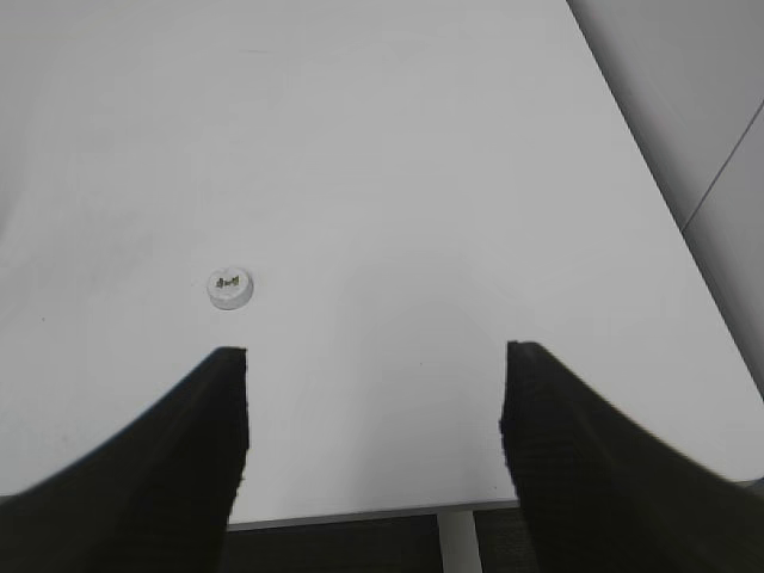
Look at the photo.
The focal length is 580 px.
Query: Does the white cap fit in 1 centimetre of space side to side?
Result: no
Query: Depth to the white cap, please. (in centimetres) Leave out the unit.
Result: 39.1
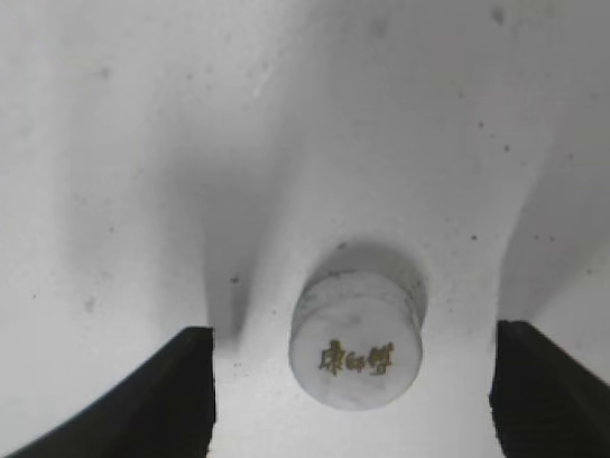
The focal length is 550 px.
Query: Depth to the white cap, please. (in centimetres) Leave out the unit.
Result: 11.0
